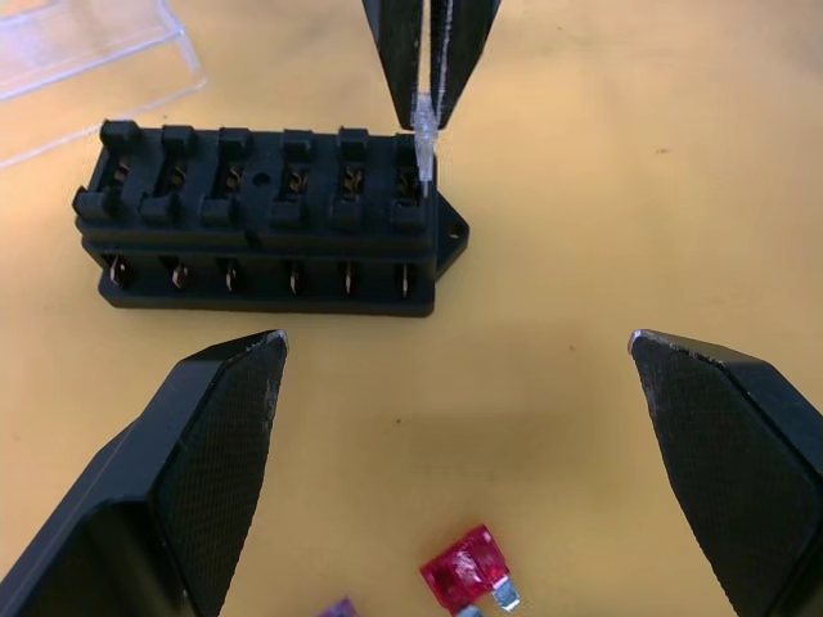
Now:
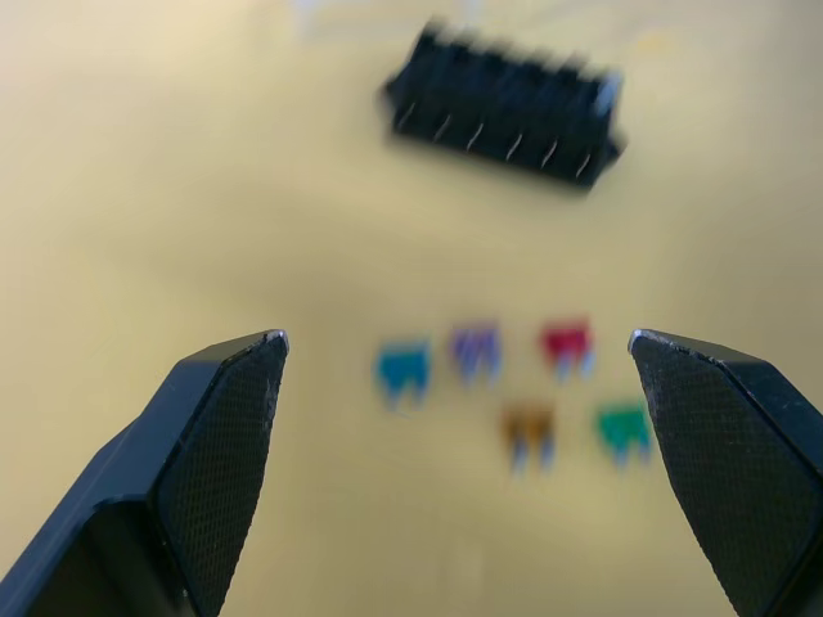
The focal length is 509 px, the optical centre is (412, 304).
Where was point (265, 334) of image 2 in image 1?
on the gripper
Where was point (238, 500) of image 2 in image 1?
on the gripper
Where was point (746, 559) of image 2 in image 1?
on the gripper
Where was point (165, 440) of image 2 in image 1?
on the gripper
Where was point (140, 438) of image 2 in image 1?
on the gripper
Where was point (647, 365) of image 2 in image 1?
on the gripper
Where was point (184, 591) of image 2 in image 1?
on the gripper
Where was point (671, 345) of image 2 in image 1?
on the gripper
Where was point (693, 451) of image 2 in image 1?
on the gripper
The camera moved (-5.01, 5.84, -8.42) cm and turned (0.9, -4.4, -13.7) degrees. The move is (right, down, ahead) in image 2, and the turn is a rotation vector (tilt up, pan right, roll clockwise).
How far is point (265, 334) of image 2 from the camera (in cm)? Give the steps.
Match in image 1: it moves with the camera, so can't triangulate
Estimated depth ≈ 9.3 cm
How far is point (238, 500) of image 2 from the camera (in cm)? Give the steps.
Match in image 1: it moves with the camera, so can't triangulate
Estimated depth ≈ 7.6 cm
